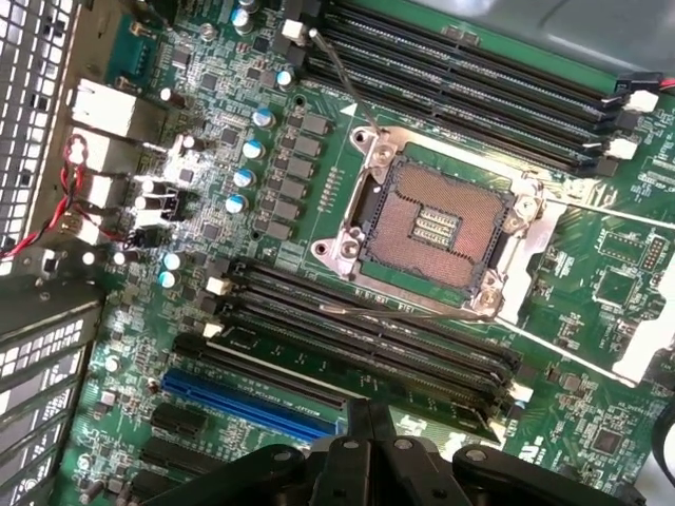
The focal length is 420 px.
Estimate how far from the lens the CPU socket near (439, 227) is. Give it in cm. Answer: About 19.7 cm
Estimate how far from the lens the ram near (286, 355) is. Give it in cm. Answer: About 18.8 cm
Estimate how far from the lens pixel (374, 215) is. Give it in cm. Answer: About 19.5 cm
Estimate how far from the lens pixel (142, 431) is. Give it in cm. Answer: About 21.9 cm
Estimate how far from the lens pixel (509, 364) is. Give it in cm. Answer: About 19.2 cm
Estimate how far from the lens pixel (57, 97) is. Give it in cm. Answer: About 16.1 cm
